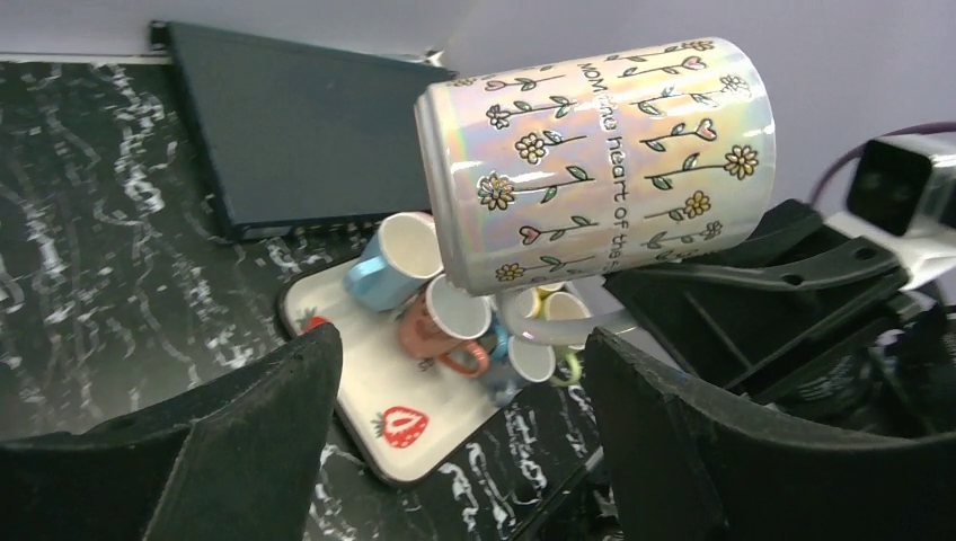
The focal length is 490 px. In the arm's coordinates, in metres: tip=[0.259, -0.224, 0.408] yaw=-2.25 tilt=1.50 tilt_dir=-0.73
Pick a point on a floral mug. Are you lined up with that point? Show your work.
Floral mug: pixel (599, 157)
Spot straight below the gripper: (210, 511)
Offset right in the picture ≈ 0.026 m
Offset up in the picture ≈ 0.054 m
Picture right, in the arm's axes = (cos(yaw), sin(yaw)) = (cos(-2.25), sin(-2.25)) = (-0.628, -0.778)
Picture up, in the arm's axes = (-sin(yaw), cos(yaw)) = (0.778, -0.628)
Move = offset right * picture right + offset up * picture up = 0.026 * (-0.628, -0.778) + 0.054 * (0.778, -0.628) = (0.026, -0.054) m
Goal = tip + move = (0.259, -0.224) + (0.026, -0.054) = (0.285, -0.278) m
Length of the move = sqrt(0.026^2 + (-0.054)^2) = 0.060 m
Lined up (within 0.02 m)? 0.060 >= 0.02, so no
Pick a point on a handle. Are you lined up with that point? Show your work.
Handle: pixel (472, 348)
Spot straight below the gripper: (210, 511)
Offset right in the picture ≈ 0.211 m
Offset up in the picture ≈ 0.176 m
Picture right, in the arm's axes = (cos(yaw), sin(yaw)) = (cos(-2.25), sin(-2.25)) = (-0.628, -0.778)
Picture up, in the arm's axes = (-sin(yaw), cos(yaw)) = (0.778, -0.628)
Move = offset right * picture right + offset up * picture up = 0.211 * (-0.628, -0.778) + 0.176 * (0.778, -0.628) = (0.004, -0.275) m
Goal = tip + move = (0.259, -0.224) + (0.004, -0.275) = (0.263, -0.499) m
Length of the move = sqrt(0.004^2 + (-0.275)^2) = 0.275 m
Lined up (within 0.02 m)? 0.275 >= 0.02, so no
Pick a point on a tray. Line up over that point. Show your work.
Tray: pixel (406, 397)
Spot straight below the gripper: (210, 511)
Offset right in the picture ≈ 0.175 m
Offset up in the picture ≈ 0.138 m
Picture right, in the arm's axes = (cos(yaw), sin(yaw)) = (cos(-2.25), sin(-2.25)) = (-0.628, -0.778)
Picture up, in the arm's axes = (-sin(yaw), cos(yaw)) = (0.778, -0.628)
Move = offset right * picture right + offset up * picture up = 0.175 * (-0.628, -0.778) + 0.138 * (0.778, -0.628) = (-0.003, -0.223) m
Goal = tip + move = (0.259, -0.224) + (-0.003, -0.223) = (0.256, -0.447) m
Length of the move = sqrt((-0.003)^2 + (-0.223)^2) = 0.223 m
Already lined up (within 0.02 m)? 0.223 >= 0.02, so no
